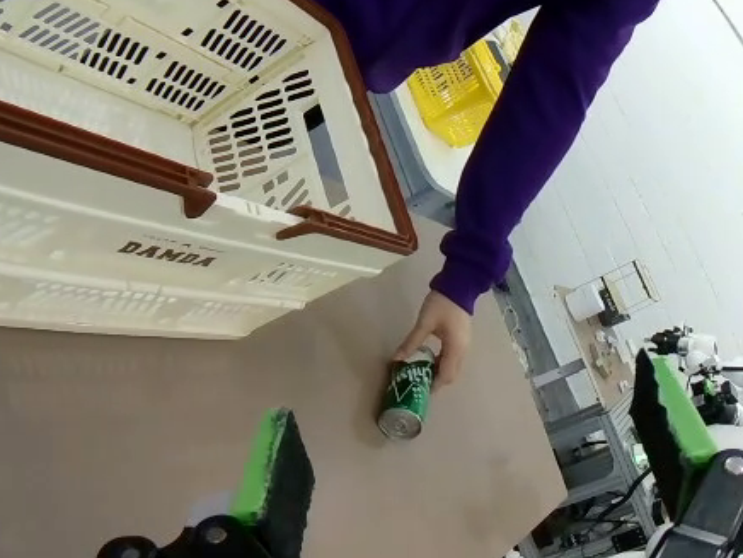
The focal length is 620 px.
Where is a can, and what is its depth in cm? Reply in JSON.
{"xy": [406, 400], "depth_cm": 68.9}
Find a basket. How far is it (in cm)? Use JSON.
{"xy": [217, 96], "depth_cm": 60.5}
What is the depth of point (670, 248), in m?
4.076
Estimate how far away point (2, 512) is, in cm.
27.7
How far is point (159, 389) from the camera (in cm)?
44.5
